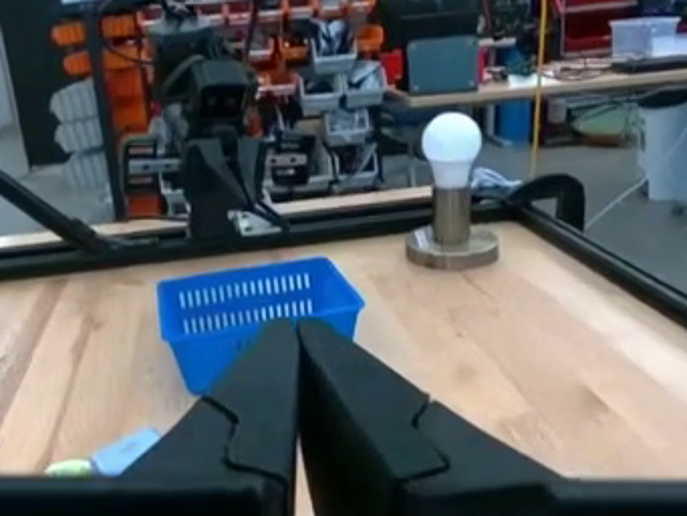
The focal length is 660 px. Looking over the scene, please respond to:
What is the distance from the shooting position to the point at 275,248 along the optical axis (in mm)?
768

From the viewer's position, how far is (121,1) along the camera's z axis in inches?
86.10

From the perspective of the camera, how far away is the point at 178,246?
746 mm

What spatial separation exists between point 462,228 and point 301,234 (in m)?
0.184

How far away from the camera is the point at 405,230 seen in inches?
31.71

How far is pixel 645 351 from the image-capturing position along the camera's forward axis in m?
0.536

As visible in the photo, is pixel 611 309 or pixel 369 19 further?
pixel 369 19

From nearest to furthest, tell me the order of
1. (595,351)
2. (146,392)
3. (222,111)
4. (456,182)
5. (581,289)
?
(146,392)
(595,351)
(222,111)
(581,289)
(456,182)

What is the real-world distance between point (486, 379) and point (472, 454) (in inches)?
17.86

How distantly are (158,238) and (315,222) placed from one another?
19.2cm

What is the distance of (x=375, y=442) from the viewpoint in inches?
2.61

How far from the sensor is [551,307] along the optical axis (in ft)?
1.993

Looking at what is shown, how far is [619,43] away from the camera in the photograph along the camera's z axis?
9.486ft

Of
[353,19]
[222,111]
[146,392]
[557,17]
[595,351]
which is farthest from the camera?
[557,17]

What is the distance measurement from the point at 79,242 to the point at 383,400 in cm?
73.3

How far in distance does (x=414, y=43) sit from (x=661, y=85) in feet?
2.938

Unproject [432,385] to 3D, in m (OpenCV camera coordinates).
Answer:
(0.061, 0.092, 0.496)

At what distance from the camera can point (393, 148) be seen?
2717mm

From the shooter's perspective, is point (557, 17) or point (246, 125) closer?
point (246, 125)

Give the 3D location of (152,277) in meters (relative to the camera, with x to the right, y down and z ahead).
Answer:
(-0.213, 0.022, 0.704)

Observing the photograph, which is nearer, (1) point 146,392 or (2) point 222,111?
(1) point 146,392

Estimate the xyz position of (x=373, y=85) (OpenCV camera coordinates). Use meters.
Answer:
(0.096, -0.594, 2.278)

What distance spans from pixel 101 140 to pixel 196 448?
2711mm
